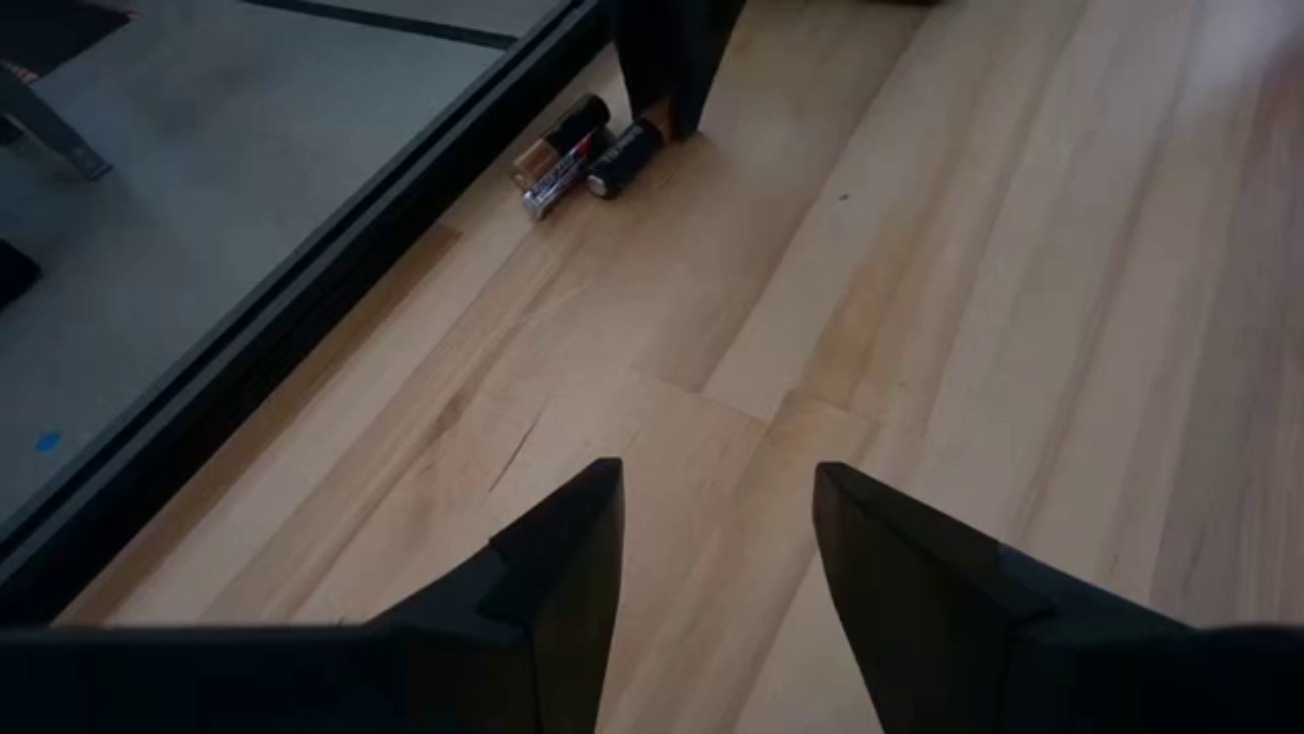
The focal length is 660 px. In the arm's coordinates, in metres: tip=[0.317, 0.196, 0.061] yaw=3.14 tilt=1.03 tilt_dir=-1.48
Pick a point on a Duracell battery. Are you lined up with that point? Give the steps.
Duracell battery: at (585, 115)
Where the gripper would land if lowered vertically: (741, 611)
Offset right in the image ≈ -0.042 m
Offset up in the image ≈ 0.184 m
Image right, in the arm's axes = (cos(yaw), sin(yaw)) = (cos(3.14), sin(3.14)) = (-1.000, 0.002)
Image up, in the arm's axes = (-sin(yaw), cos(yaw)) = (-0.002, -1.000)
Move = offset right * image right + offset up * image up = -0.042 * (-1.000, 0.002) + 0.184 * (-0.002, -1.000) = (0.042, -0.184) m
New position = tip + move = (0.317, 0.196) + (0.042, -0.184) = (0.359, 0.012) m
Length of the move = sqrt(0.042^2 + (-0.184)^2) = 0.189 m
Lined up (within 0.02 m)? 0.189 >= 0.02, so no
